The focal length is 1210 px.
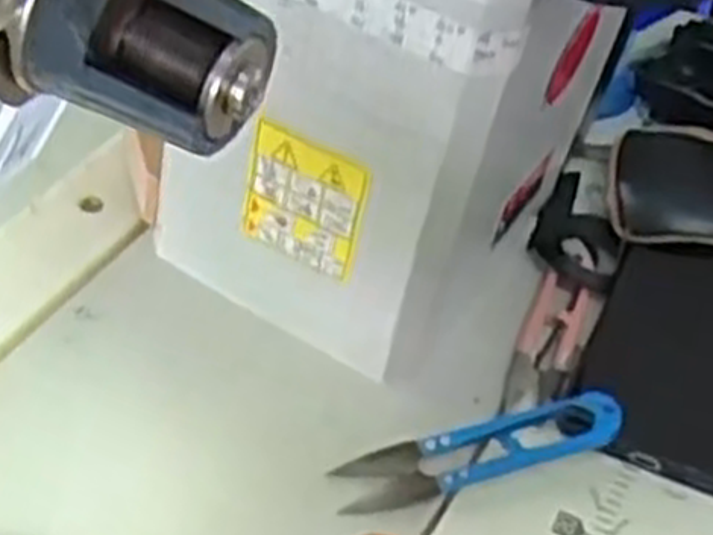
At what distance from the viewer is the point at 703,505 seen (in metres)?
0.481

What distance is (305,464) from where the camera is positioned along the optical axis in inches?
18.57

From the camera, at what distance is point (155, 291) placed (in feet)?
1.723

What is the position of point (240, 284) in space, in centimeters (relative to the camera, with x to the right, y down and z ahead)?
(-5.0, 0.7, 51.5)

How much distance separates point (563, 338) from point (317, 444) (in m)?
0.127

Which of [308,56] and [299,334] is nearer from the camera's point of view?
[308,56]

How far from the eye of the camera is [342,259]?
0.476 meters

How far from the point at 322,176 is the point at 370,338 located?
0.080 meters

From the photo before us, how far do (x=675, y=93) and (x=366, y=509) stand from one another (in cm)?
31.3

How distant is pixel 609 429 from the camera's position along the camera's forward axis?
486 mm

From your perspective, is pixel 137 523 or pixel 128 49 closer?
pixel 128 49

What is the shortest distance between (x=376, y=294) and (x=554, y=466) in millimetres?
98

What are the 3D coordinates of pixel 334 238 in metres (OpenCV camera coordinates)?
(-0.009, -0.011, 0.470)

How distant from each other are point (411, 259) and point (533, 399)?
0.093m

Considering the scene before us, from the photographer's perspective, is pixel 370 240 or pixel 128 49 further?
pixel 370 240

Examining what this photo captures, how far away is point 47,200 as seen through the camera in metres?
0.552

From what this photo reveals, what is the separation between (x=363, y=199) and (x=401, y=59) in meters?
0.065

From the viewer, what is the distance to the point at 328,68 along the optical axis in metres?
0.421

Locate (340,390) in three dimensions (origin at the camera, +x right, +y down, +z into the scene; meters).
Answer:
(-0.007, 0.051, 0.507)

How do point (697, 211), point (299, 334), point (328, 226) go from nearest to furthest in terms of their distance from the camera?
1. point (328, 226)
2. point (299, 334)
3. point (697, 211)

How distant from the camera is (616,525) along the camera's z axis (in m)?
0.473

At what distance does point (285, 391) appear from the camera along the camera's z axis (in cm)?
50.1

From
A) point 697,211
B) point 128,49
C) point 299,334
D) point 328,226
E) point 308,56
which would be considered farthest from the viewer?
point 697,211
